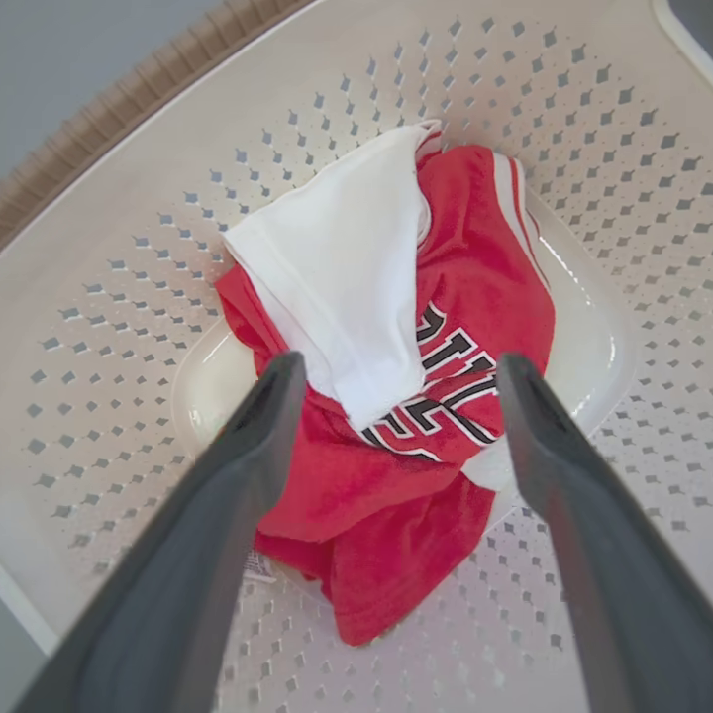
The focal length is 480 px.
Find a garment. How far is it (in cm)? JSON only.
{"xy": [409, 526], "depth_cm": 21.3}
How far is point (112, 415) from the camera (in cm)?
21.8
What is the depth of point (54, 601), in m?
0.149
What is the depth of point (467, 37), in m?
0.189
